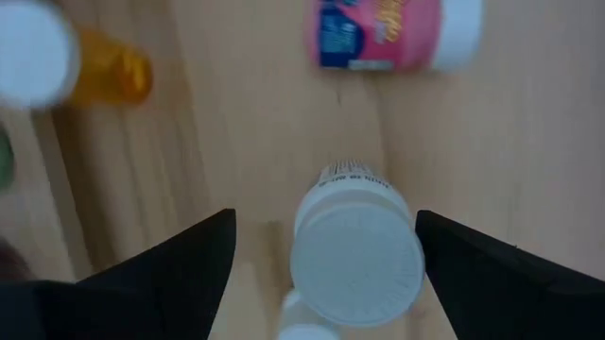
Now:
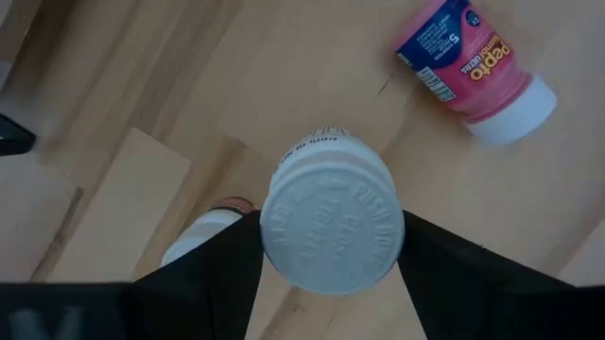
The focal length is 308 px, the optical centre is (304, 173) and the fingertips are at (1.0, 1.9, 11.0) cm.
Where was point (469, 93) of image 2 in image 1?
[401, 52]
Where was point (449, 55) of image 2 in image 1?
[356, 40]
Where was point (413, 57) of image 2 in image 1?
[335, 62]
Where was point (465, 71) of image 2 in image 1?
[381, 40]
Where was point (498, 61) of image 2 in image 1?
[401, 12]
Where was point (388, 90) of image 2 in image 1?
[344, 93]
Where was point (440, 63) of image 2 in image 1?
[356, 51]
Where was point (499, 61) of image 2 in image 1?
[402, 11]
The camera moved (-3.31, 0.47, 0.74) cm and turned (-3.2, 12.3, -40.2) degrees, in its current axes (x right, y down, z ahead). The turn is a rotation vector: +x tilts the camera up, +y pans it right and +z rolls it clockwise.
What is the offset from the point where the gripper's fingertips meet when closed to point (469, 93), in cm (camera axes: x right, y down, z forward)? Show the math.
In image 1: (401, 52)
Lens distortion: small
Without the rotation = (401, 52) rotated by (3.2, -12.3, 40.2) degrees = (395, 108)
Shift in x = 395 - 469 = -74 px
Pixels from centre = 395 - 304 = 91 px
Depth = (focal length × move right - pixels from centre × move ahead) / shift = (308 × (-3.31) - 91 × 0.74) / (-74) = (-1019.48 - 67.34) / (-74) = -1086.82 / (-74) = 14.7 cm
Right of the camera = (x - centre x) × depth / focal length = (469 - 304) × 14.7 / 308 = 7.9 cm
Down from the camera = (y - centre y) × depth / focal length = (93 - 173) × 14.7 / 308 = -3.8 cm
Offset = (right, down, depth) - fingertips = (7.9, -3.8, 14.7) - (1.0, 1.9, 11.0) = (6.9, -5.7, 3.7) cm
Is that point where the fingertips would close? no
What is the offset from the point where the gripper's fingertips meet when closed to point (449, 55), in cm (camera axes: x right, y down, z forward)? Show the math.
In image 1: (356, 40)
Lens distortion: small
Without the rotation = (356, 40) rotated by (3.2, -12.3, 40.2) degrees = (372, 69)
Shift in x = 372 - 449 = -77 px
Pixels from centre = 372 - 304 = 68 px
Depth = (focal length × move right - pixels from centre × move ahead) / shift = (308 × (-3.31) - 68 × 0.74) / (-77) = (-1019.48 - 50.32) / (-77) = -1069.8 / (-77) = 13.9 cm
Right of the camera = (x - centre x) × depth / focal length = (449 - 304) × 13.9 / 308 = 6.5 cm
Down from the camera = (y - centre y) × depth / focal length = (55 - 173) × 13.9 / 308 = -5.3 cm
Offset = (right, down, depth) - fingertips = (6.5, -5.3, 13.9) - (1.0, 1.9, 11.0) = (5.5, -7.2, 2.9) cm
Is that point where the fingertips would close? no
